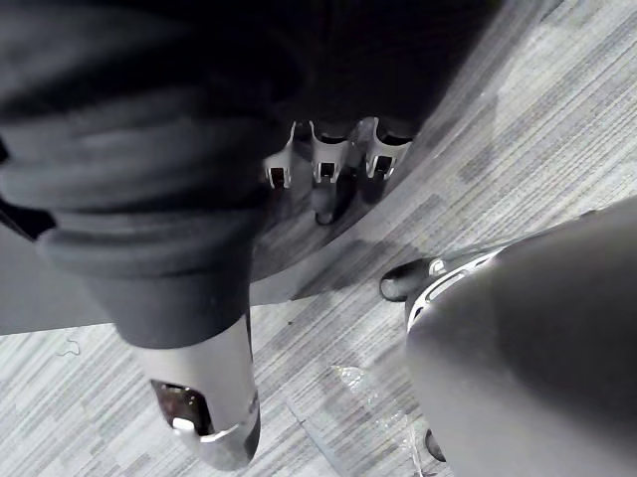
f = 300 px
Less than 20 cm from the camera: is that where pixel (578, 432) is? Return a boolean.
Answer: True
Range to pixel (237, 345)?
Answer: Approx. 7.1 cm
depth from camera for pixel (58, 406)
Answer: Approx. 81.8 cm
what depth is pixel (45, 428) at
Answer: Approx. 83.1 cm
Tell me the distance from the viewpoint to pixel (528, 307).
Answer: Approx. 10.7 cm
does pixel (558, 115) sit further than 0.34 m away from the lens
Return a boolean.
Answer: True
